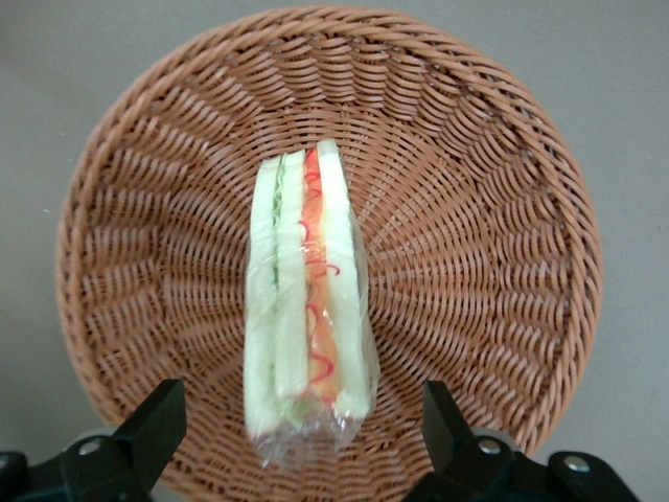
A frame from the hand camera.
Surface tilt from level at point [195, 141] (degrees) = 55
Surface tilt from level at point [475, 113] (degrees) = 63
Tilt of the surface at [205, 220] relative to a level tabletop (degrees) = 6
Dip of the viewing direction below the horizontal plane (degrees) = 82
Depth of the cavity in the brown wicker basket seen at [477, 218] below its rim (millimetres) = 48
